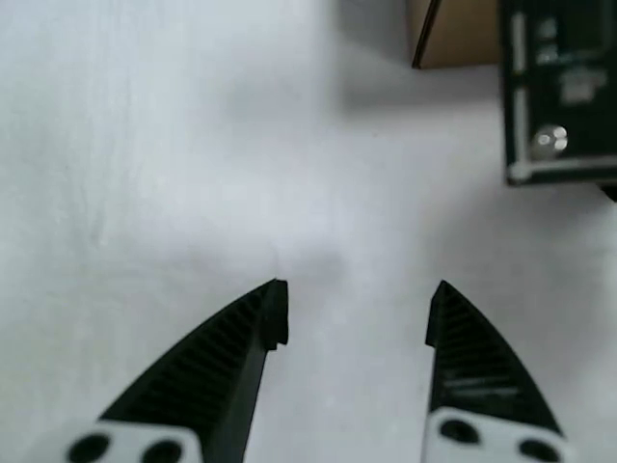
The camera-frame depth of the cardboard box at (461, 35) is 16.1 centimeters.
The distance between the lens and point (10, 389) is 16.9 centimeters.
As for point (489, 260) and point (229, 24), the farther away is point (229, 24).
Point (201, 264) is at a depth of 17.3 centimeters.
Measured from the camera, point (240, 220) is 17.6 centimeters away.
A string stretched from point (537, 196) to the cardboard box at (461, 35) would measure 6.8 centimeters.
